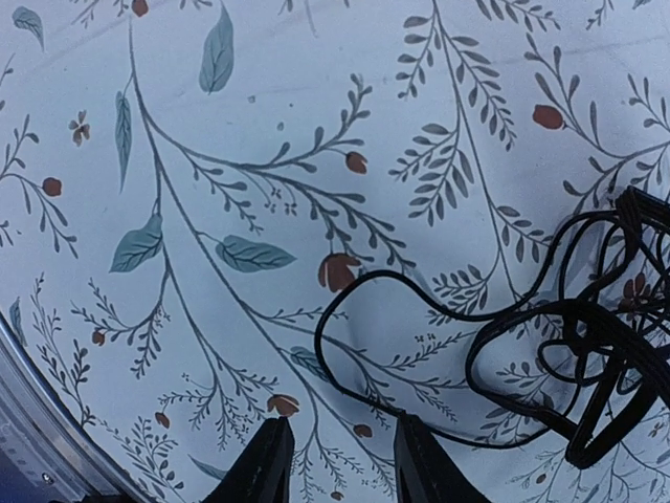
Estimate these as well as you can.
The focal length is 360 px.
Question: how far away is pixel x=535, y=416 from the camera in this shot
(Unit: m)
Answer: Roughly 0.118 m

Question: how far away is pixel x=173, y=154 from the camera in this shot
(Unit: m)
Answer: Roughly 0.097 m

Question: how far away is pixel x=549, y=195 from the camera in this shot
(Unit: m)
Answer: Roughly 0.096 m

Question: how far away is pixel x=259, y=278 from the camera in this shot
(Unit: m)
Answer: Roughly 0.107 m

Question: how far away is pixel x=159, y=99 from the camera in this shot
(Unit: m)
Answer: Roughly 0.092 m

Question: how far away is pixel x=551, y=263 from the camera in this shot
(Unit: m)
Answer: Roughly 0.102 m

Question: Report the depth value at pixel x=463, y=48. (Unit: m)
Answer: Roughly 0.085 m

